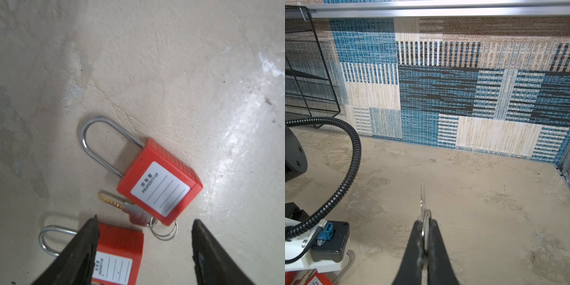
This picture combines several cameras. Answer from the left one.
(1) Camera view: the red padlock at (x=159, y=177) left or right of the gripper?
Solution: right
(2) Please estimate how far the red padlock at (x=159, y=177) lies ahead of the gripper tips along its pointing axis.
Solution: 2.1cm
